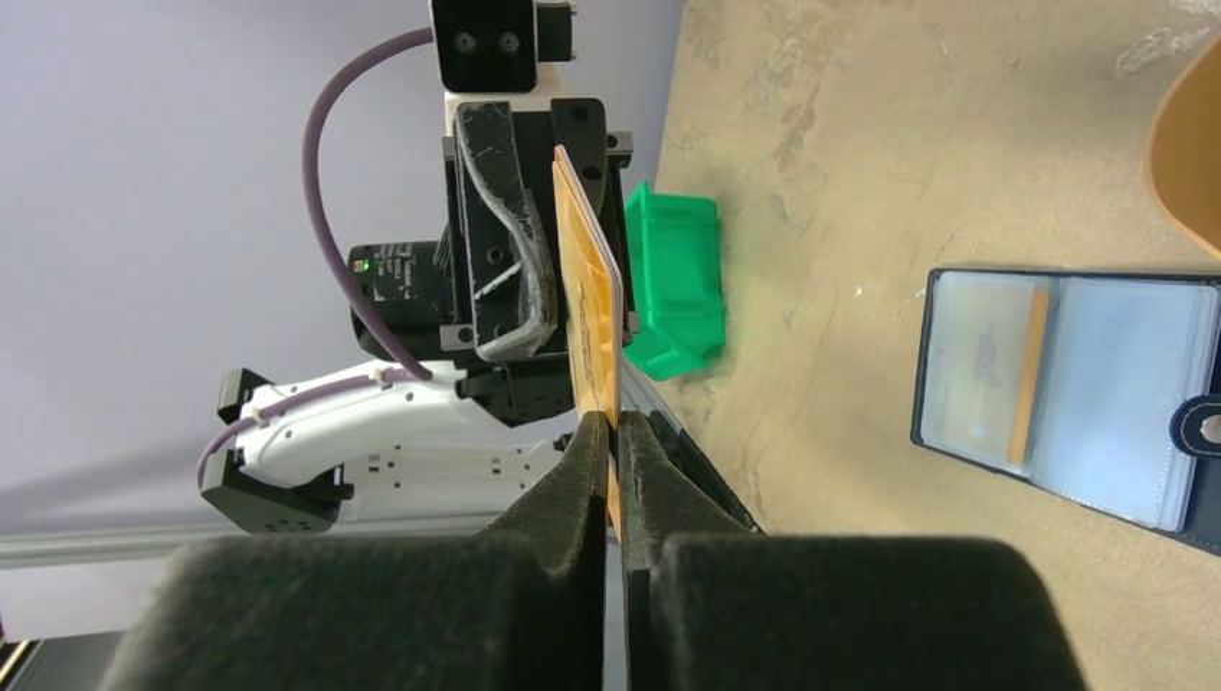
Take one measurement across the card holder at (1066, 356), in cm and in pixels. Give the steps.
True size ≈ 10.0 cm
Edges: (1065, 497), (1072, 274)
Size in pixels = √((1072 - 1065)² + (497 - 274)²) = 223 px
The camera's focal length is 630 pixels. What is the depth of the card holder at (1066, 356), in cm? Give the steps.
Distance from the camera = focal length · true size / size in pixels = 630 · 10.0 / 223 = 28.3 cm
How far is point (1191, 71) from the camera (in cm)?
20.6
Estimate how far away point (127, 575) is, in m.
1.007
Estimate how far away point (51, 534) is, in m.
0.788
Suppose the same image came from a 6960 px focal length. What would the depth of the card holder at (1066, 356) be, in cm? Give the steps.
Distance from the camera = focal length · true size / size in pixels = 6960 · 10.0 / 223 = 312.1 cm
